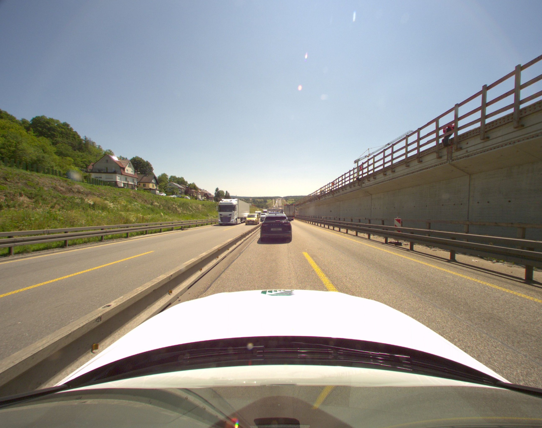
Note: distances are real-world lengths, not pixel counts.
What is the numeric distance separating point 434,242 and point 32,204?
24.6m

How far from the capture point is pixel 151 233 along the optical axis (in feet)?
54.4

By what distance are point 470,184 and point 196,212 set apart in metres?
55.3

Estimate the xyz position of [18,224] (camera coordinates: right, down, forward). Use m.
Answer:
(-13.37, 0.59, 10.59)

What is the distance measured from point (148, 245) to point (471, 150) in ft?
51.2

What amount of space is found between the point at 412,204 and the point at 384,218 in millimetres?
1949

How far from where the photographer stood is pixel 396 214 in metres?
15.8

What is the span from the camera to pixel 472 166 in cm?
923

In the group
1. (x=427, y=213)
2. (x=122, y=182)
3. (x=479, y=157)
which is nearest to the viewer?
(x=479, y=157)

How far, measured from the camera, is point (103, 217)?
16.2 m

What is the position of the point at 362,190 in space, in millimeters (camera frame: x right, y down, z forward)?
(8741, -2176, 20219)

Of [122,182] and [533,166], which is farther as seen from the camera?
[122,182]

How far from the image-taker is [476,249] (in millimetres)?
5636

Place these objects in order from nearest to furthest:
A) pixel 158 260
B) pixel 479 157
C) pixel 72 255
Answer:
1. pixel 158 260
2. pixel 72 255
3. pixel 479 157

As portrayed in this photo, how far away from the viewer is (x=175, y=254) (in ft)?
25.9

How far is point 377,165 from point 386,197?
2.84 meters

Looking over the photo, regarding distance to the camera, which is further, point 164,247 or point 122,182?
point 122,182

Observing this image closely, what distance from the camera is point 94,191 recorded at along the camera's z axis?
25.0 metres

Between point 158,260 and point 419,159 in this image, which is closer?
point 158,260

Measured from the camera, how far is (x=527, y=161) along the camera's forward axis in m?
7.51

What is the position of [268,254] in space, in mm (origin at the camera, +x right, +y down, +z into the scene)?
(-236, 1550, 7650)

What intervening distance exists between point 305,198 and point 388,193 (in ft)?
142

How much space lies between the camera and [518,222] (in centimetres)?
785
